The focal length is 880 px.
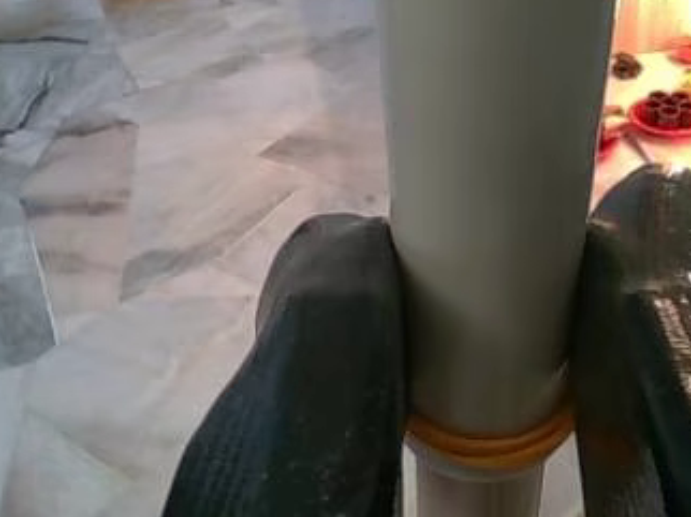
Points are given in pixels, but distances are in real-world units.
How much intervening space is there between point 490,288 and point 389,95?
21mm

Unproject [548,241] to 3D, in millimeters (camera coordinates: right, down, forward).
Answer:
(19, -2, 82)

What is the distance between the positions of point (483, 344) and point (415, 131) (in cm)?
2.4

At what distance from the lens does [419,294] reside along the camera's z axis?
89 millimetres

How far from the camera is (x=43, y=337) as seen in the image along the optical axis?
1.341m

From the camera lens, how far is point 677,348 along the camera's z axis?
0.228 feet

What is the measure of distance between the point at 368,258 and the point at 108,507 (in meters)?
1.073

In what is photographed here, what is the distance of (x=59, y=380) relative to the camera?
4.134 ft

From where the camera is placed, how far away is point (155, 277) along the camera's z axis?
1.417 metres

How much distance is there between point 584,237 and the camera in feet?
0.286

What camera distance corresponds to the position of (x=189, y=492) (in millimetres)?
65

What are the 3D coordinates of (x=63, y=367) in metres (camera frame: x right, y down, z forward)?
(-0.394, 0.152, 1.279)

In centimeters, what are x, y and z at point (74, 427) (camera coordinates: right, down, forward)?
(-35.0, 21.9, 118.6)

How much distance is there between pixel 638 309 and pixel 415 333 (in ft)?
0.081

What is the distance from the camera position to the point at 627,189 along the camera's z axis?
9.5 centimetres

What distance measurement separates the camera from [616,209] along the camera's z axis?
0.092m
